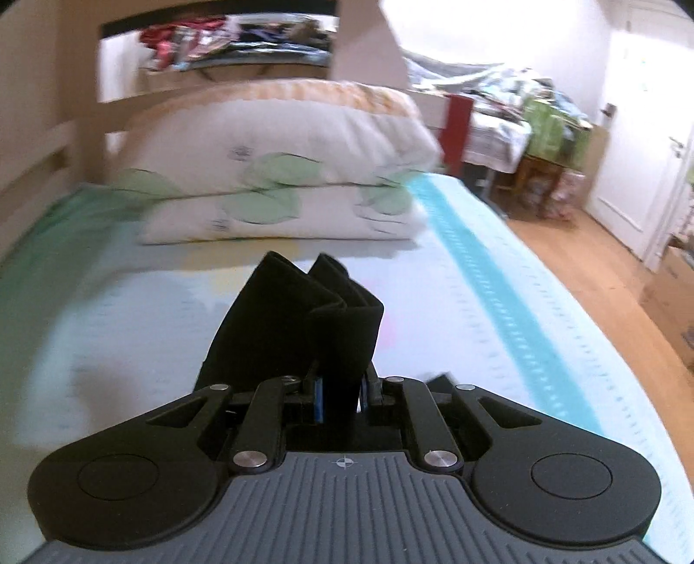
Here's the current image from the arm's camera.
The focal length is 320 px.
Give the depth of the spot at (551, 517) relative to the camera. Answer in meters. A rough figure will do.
0.04 meters
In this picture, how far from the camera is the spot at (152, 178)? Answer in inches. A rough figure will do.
19 inches
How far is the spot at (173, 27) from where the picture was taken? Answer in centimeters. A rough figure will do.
99 centimeters
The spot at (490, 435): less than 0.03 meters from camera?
no
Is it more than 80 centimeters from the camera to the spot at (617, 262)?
yes
